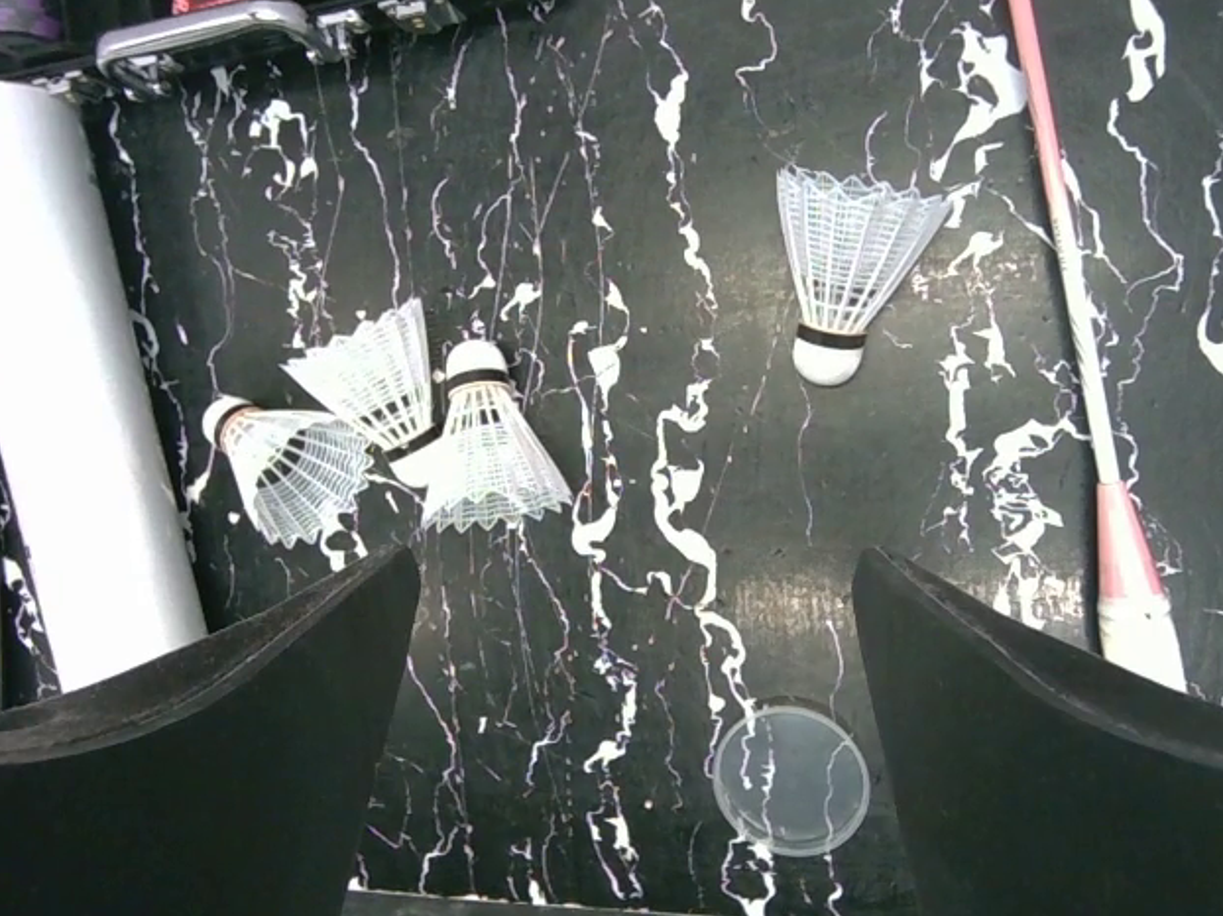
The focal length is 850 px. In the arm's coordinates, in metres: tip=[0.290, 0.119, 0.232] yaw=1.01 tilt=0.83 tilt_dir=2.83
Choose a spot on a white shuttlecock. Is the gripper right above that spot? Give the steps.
White shuttlecock: pixel (858, 223)
Going straight down, the gripper lands at: (774, 470)
Offset right in the image ≈ 0.034 m
Offset up in the image ≈ 0.089 m
Image right, in the arm's axes = (cos(yaw), sin(yaw)) = (cos(1.01), sin(1.01)) = (0.532, 0.847)
Image up, in the arm's axes = (-sin(yaw), cos(yaw)) = (-0.847, 0.532)
Move = offset right · image right + offset up · image up = 0.034 · (0.532, 0.847) + 0.089 · (-0.847, 0.532) = (-0.057, 0.076) m
Goal = tip + move = (0.290, 0.119) + (-0.057, 0.076) = (0.233, 0.195) m
Distance to move = √((-0.057)² + 0.076²) = 0.095 m
Lined up (within 0.02 m)? 0.095 ≥ 0.02, so no
